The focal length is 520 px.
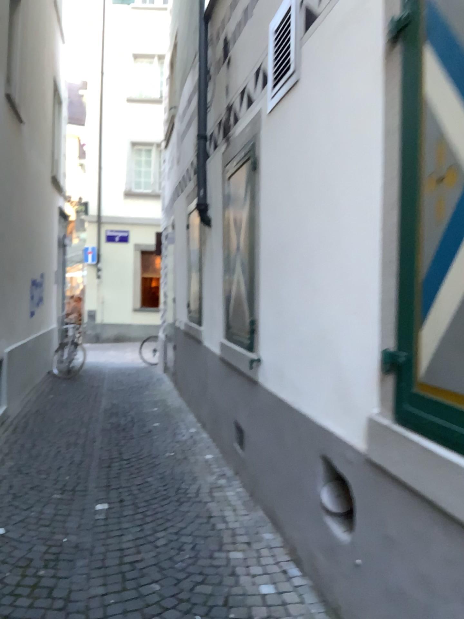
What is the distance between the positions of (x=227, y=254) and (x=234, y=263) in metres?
0.27

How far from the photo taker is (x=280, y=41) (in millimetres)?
3062

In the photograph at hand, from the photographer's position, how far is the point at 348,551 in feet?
6.95

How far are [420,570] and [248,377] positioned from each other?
7.35ft

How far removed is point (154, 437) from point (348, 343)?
3.25 metres

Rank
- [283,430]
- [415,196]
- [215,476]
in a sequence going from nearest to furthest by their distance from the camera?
1. [415,196]
2. [283,430]
3. [215,476]

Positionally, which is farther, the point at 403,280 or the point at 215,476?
the point at 215,476

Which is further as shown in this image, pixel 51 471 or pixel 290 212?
pixel 51 471

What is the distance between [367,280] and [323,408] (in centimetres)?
71

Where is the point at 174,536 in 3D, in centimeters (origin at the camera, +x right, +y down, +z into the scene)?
(-33, 134, 296)

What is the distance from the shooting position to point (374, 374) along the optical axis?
6.35ft

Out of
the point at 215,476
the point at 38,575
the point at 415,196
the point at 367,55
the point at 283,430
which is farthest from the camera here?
the point at 215,476

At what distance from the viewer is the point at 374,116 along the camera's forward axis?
75.9 inches

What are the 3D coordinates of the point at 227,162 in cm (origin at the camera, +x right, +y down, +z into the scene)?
(-3, -119, 439)

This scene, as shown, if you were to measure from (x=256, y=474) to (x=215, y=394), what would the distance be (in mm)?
1434

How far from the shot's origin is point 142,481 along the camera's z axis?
3.84 m

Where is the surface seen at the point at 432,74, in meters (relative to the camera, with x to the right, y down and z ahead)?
(0.60, -0.68, 1.55)

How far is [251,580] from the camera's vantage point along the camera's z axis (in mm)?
2492

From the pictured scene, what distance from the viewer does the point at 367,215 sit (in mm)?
1983

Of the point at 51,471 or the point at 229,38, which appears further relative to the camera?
the point at 229,38

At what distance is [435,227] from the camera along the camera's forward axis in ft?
5.09

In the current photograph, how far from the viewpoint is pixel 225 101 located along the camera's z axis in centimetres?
451

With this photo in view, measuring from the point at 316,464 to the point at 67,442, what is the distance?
9.86 feet
